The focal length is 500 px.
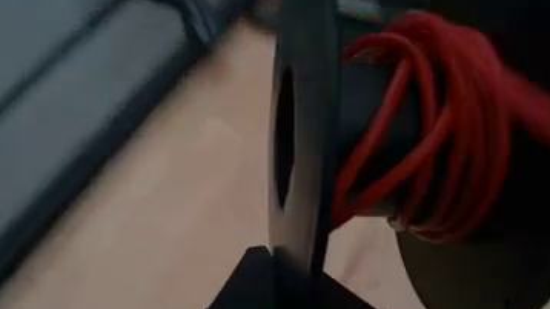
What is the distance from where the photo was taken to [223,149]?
382mm

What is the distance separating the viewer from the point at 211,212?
1.138 feet

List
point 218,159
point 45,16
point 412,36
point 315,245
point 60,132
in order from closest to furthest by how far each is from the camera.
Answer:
point 315,245, point 412,36, point 218,159, point 60,132, point 45,16

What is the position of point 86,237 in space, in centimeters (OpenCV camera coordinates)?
(-13.1, 5.8, 33.4)

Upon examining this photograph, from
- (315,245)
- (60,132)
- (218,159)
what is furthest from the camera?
(60,132)

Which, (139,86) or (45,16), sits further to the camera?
(45,16)

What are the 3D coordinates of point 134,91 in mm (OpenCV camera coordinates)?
(-113, -50, 395)

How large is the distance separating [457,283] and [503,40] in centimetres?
4.7

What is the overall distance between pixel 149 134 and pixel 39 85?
1345 millimetres

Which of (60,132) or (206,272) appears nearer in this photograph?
(206,272)

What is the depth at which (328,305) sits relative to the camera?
0.254 feet

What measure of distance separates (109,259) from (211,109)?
0.148m

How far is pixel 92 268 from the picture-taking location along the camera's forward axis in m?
0.319

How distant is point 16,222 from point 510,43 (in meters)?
0.319

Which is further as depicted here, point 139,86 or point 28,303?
point 139,86

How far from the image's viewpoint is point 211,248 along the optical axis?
329 millimetres

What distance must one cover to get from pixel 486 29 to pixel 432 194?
3.4 cm

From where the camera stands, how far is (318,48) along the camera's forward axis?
0.080m

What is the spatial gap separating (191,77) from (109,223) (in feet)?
0.504

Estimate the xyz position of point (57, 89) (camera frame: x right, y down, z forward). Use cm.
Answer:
(-68.7, -20.3, 153.3)

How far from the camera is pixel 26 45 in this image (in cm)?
166.6

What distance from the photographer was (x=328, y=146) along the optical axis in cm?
7.3

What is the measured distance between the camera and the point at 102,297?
306mm
